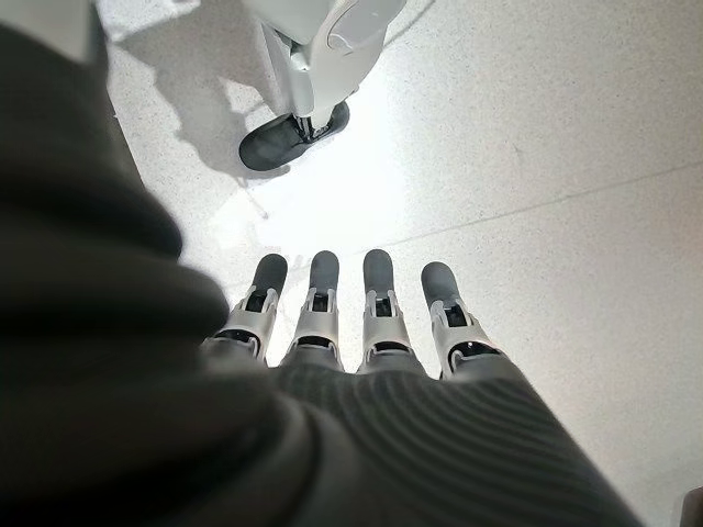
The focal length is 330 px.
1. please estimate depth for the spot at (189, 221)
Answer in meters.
Depth: 0.555 m.
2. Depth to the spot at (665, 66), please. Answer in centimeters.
51.4 cm.
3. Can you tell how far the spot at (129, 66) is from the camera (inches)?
It's roughly 19.1 in from the lens.
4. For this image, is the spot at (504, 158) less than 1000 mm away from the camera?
yes
